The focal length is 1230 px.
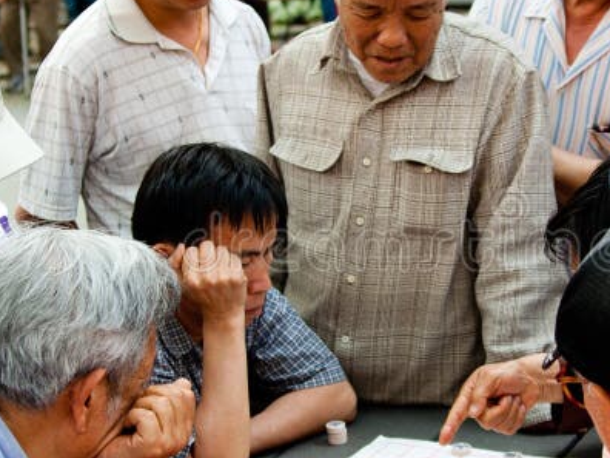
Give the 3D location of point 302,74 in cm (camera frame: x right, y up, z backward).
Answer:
(-1, 43, -342)

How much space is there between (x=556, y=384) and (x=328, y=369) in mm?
674

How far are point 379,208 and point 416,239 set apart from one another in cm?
13

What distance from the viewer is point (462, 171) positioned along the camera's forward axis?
3195mm

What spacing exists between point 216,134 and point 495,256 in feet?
3.44

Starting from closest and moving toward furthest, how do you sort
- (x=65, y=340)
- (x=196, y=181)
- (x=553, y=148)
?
1. (x=65, y=340)
2. (x=196, y=181)
3. (x=553, y=148)

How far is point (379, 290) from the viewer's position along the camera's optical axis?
3.37 meters

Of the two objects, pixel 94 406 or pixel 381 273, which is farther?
pixel 381 273

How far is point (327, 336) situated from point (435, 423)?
0.39 meters

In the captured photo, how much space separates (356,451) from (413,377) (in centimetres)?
33

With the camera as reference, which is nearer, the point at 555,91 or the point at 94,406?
the point at 94,406

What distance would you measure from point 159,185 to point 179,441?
0.85 metres

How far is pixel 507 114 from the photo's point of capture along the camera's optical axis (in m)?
3.23

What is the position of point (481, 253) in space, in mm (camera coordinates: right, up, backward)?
(470, -66, -3268)

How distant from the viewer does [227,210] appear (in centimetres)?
302

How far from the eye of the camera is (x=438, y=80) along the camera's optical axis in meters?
3.24

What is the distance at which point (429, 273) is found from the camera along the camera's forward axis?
3315 mm

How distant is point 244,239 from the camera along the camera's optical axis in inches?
121

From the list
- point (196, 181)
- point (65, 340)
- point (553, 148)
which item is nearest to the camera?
point (65, 340)

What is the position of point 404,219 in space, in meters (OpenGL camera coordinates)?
(0.26, 0.02, -3.28)

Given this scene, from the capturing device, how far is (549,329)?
10.6 feet

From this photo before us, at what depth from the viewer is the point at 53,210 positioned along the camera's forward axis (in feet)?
11.8
